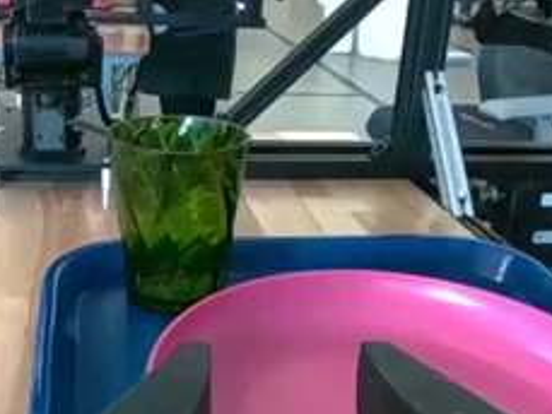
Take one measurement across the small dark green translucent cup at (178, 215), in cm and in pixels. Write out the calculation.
True size ≈ 7.3 cm
Endpoints: (119, 215), (235, 215)
Size in the image = 235 - 119 = 116 px
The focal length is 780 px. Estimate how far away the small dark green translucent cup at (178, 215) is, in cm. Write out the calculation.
Depth = focal length × true size / size in the image = 780 × 7.3 / 116 = 49.1 cm
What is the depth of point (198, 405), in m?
0.085
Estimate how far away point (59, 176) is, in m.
0.741
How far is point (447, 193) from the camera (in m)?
0.718
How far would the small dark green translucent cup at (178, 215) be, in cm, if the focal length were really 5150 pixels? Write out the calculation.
Depth = focal length × true size / size in the image = 5150 × 7.3 / 116 = 324.1 cm
